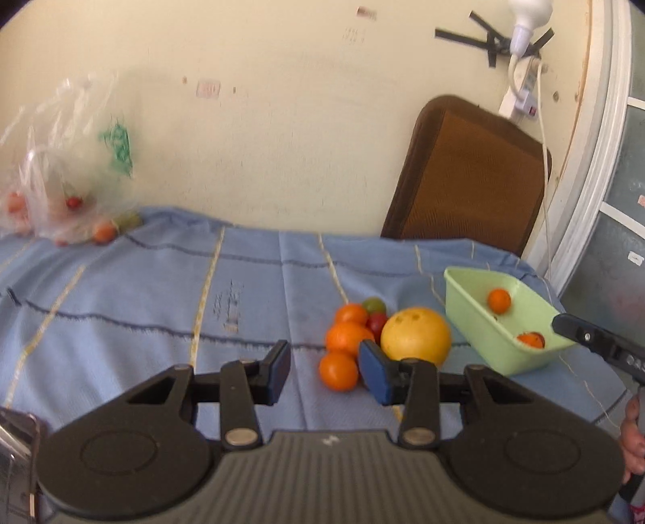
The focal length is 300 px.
(1) How distant is the big yellow fruit at (415, 336) from the green tomato at (373, 304)? Measure in inches.
Solution: 3.1 inches.
(2) How distant is the light green tray at (495, 350) from the point at (481, 164)? Measure in inches.
Solution: 13.7 inches.
(3) How distant is the point at (444, 196) from the point at (244, 408)? Measure in inches.
Solution: 19.9 inches.
(4) How distant is the point at (491, 306) from the point at (427, 367)? Measure in inches.
Solution: 14.1 inches.
(5) How distant is the point at (570, 327) from the point at (430, 202)? Measure in inches.
Solution: 13.6 inches.
(6) Ranking the light green tray at (495, 350) and the big yellow fruit at (415, 336) by distance from the camera, which comes out farther?
Solution: The light green tray.
(7) what is distance of the green tomato at (373, 304) to the camera
Measure in inches.
Solution: 11.9 inches.
